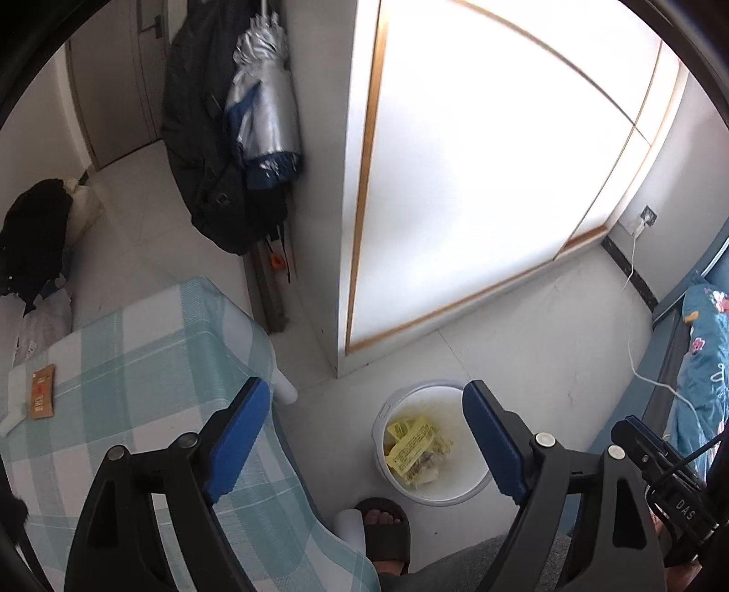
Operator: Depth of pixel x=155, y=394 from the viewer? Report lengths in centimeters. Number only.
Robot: 17.7
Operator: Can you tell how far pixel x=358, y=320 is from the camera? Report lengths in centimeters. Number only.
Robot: 45.0
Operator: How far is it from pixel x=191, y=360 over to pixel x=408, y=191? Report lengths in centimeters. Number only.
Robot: 25.8
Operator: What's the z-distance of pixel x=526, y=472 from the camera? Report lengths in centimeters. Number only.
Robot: 5.7
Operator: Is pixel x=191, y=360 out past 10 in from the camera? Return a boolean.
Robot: False
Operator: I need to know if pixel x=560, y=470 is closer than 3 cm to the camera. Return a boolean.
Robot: False
